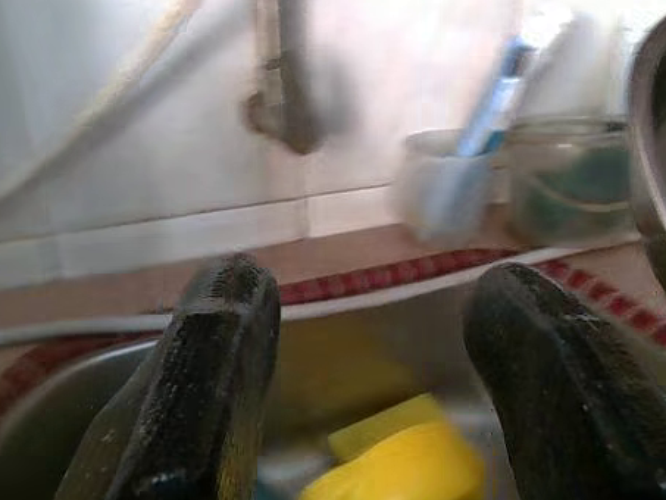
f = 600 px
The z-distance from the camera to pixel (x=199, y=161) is 43.0 cm.
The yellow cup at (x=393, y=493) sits 35.5 cm from the camera.
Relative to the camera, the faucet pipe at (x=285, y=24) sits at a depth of 40.9 cm.
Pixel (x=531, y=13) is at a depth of 48.4 cm.
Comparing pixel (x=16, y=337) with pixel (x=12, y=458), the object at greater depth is pixel (x=16, y=337).
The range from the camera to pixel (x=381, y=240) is 48.9 cm.
